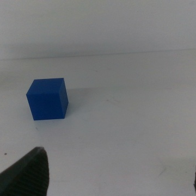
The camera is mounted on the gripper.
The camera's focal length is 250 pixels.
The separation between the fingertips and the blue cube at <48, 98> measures 28.5cm.
